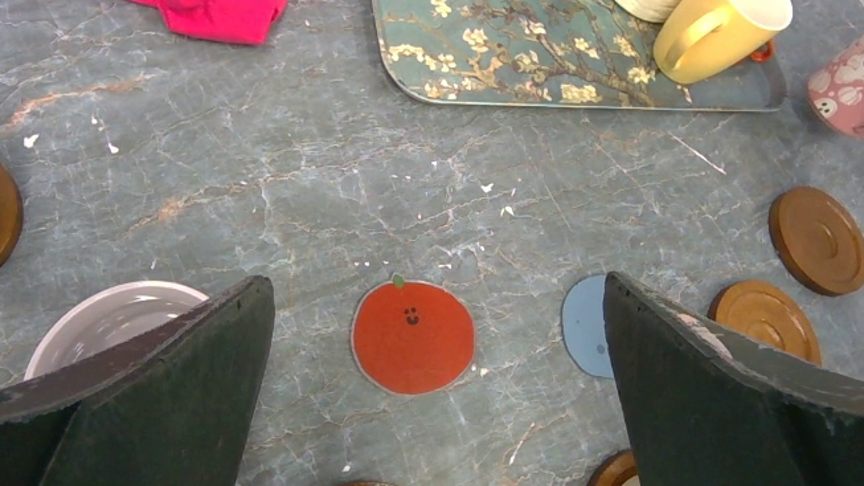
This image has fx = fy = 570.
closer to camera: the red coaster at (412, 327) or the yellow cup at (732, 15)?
the red coaster
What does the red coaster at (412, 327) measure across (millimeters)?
~86 millimeters
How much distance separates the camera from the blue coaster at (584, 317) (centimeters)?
~43.7 centimeters
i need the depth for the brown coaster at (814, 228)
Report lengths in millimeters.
~547 millimeters
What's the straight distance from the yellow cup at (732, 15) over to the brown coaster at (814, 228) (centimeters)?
~22.6 centimeters
